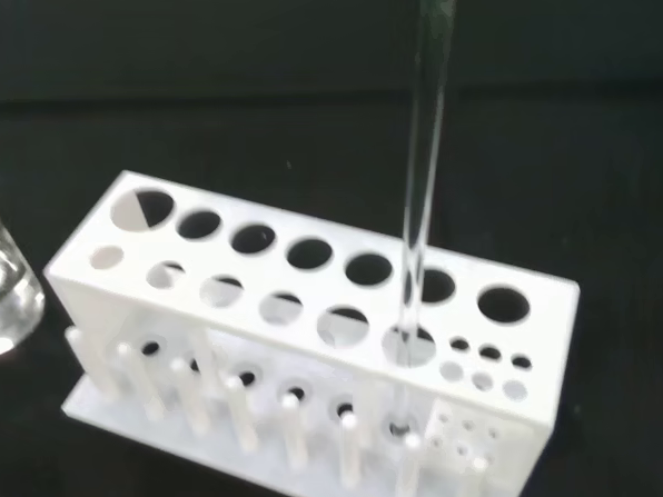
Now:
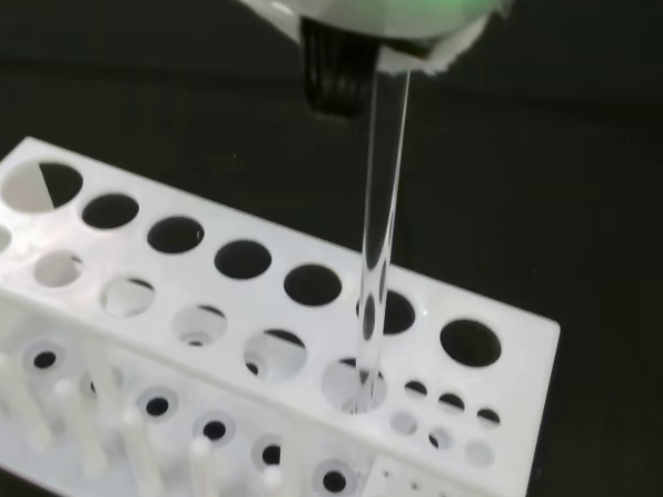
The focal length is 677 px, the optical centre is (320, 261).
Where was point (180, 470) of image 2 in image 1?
[271, 428]
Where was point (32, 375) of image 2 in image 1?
[145, 360]
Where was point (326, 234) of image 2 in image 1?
[373, 221]
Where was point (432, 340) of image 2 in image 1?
[469, 305]
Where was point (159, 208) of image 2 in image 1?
[238, 219]
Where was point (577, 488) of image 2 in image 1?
[610, 421]
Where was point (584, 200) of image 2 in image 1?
[605, 168]
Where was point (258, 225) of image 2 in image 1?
[319, 225]
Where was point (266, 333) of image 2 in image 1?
[333, 312]
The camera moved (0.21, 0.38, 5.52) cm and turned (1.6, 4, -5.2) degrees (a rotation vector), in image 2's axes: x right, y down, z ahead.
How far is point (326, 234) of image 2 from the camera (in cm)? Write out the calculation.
Match in image 1: (373, 221)
Lens distortion: small
Without the rotation = (373, 221) rotated by (-1.6, -4, 5.2) degrees = (328, 243)
Disparity in y = 243 − 234 = 9 px, too small to triangulate
Depth by eye ≈ 38.0 cm
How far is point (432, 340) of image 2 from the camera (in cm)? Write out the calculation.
Match in image 1: (469, 305)
Lens distortion: small
Without the rotation = (469, 305) rotated by (-1.6, -4, 5.2) degrees = (415, 334)
Disparity in x = 415 − 432 = -17 px
Pixels from centre = 415 − 320 = 95 px
Depth = (focal length × move right − pixels from centre × move ahead) ÷ disparity = (677 × 0.21 − 95 × 5.52) ÷ (-17) = (142.17 − 524.4) ÷ (-17) = -382.23 ÷ (-17) = 22.5 cm
